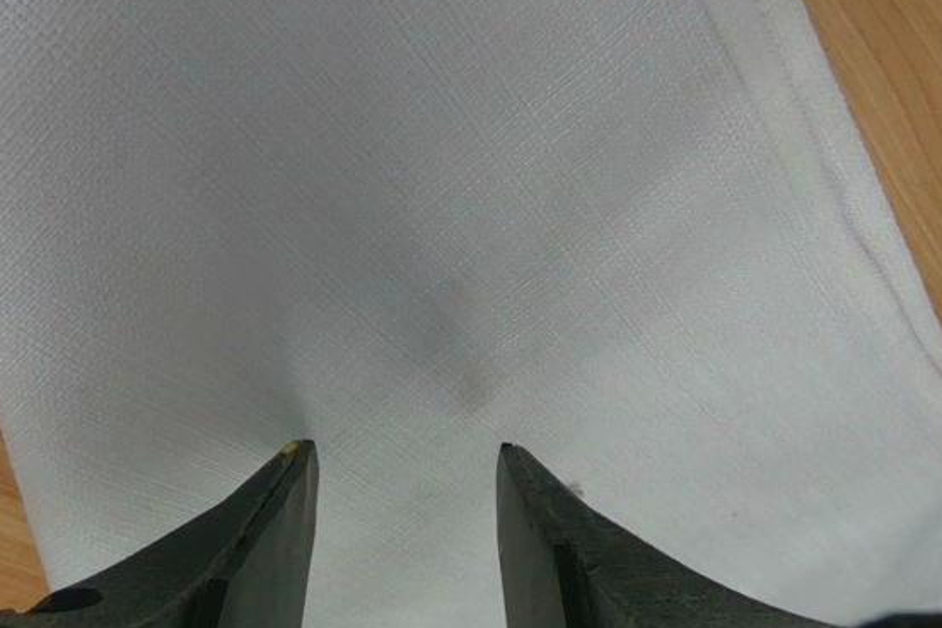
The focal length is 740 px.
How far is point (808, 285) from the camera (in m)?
0.168
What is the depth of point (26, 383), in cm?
13.1
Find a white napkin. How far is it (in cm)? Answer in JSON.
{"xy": [412, 205], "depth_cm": 13.2}
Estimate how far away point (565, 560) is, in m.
0.087
